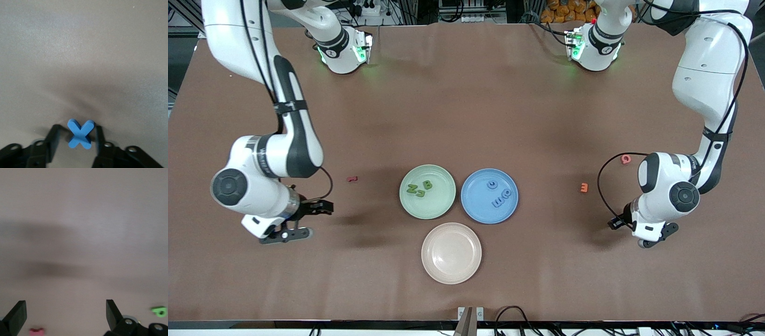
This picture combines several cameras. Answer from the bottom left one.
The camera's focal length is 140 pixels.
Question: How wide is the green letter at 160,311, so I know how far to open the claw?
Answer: 3 centimetres

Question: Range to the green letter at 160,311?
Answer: 31 centimetres

